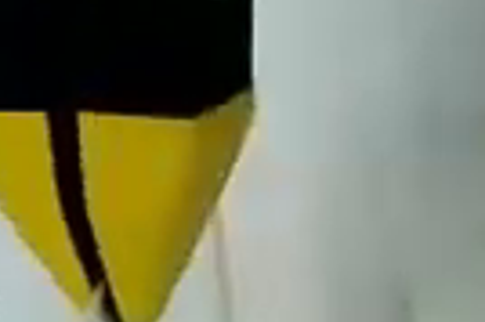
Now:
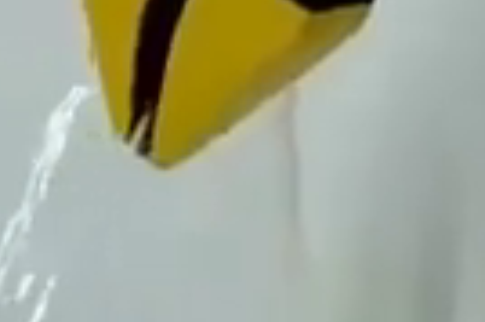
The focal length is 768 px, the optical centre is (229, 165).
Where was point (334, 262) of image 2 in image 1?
out of view
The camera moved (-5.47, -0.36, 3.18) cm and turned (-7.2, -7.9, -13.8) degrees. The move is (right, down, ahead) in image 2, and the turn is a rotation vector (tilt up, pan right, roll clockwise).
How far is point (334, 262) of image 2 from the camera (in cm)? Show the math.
Same point in image 1: out of view, so can't triangulate
Depth by eye ~ 20.3 cm
